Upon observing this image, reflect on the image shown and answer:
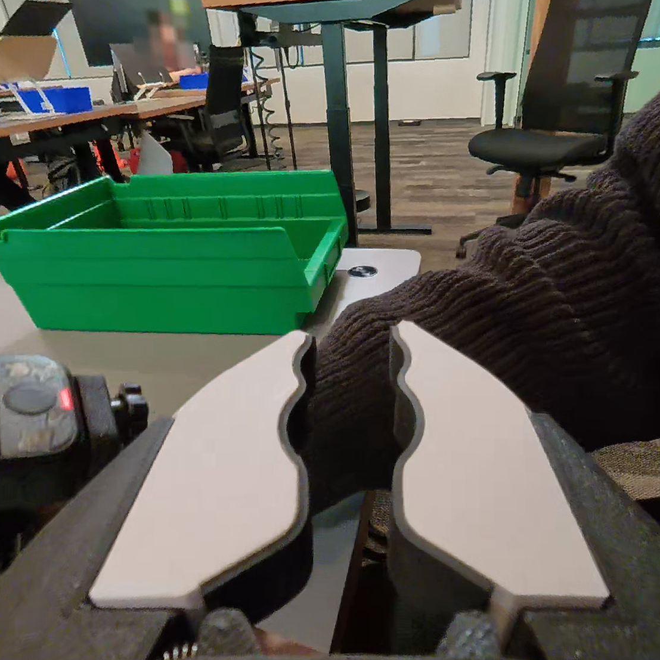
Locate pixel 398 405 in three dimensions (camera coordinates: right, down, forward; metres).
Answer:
(0.015, 0.017, 0.102)

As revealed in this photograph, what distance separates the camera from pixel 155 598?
0.062 metres

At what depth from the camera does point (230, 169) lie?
488.1 centimetres

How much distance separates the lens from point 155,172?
324.2 centimetres

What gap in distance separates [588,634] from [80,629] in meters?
0.063

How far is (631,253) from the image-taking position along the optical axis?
21.2cm

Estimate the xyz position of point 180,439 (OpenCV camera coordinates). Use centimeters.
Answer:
(-2.7, 2.1, 8.9)

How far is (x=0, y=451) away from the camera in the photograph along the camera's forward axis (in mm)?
122

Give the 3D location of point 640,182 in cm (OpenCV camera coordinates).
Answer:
(14.2, -6.5, 21.7)

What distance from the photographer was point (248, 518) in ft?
0.236

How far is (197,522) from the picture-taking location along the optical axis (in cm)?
7.2

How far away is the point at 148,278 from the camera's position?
1.407ft

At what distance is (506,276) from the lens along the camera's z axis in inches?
9.07
